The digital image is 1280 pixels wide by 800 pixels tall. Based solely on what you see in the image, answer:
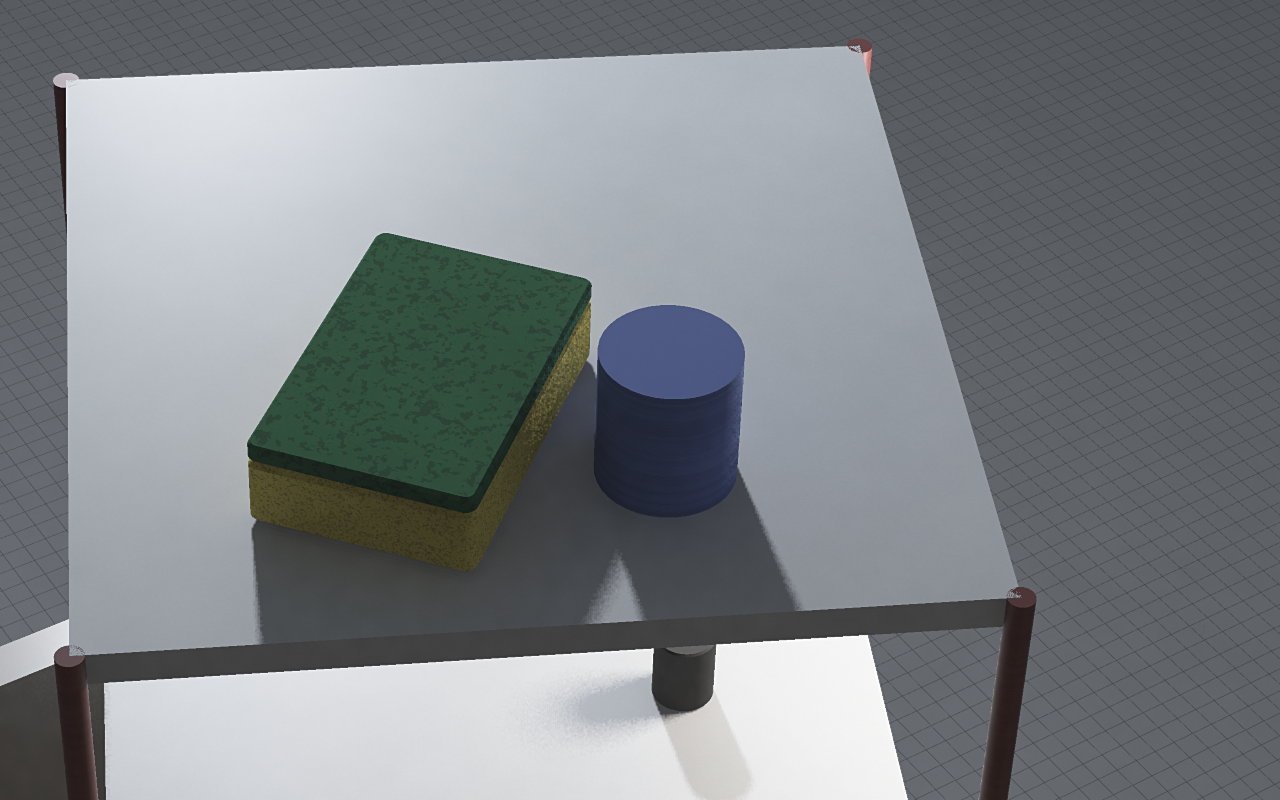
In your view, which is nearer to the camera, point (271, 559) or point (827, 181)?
point (271, 559)

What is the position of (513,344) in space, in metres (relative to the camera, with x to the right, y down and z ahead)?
(-0.036, -0.016, 1.041)

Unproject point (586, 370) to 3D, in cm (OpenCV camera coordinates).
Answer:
(-1.6, -0.9, 107.9)

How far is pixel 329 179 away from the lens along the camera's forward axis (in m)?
1.146

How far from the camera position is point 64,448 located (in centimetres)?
286.5

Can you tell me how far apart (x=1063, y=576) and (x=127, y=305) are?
1771 mm

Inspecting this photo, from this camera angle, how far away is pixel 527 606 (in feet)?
3.283

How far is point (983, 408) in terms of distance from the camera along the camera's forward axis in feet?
9.646

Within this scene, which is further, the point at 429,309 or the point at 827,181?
the point at 827,181

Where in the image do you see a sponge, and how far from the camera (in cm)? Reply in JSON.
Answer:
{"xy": [421, 401], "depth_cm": 102.1}

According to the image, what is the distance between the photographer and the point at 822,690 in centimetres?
123.8

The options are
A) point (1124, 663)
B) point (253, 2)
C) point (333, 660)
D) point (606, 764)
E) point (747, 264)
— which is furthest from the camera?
point (253, 2)

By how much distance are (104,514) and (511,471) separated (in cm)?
11.6

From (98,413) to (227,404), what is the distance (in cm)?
3.8

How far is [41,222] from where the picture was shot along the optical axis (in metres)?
3.084

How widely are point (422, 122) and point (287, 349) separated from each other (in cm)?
12.2

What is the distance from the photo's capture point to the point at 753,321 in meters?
1.099

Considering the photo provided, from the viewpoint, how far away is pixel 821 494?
3.412 feet
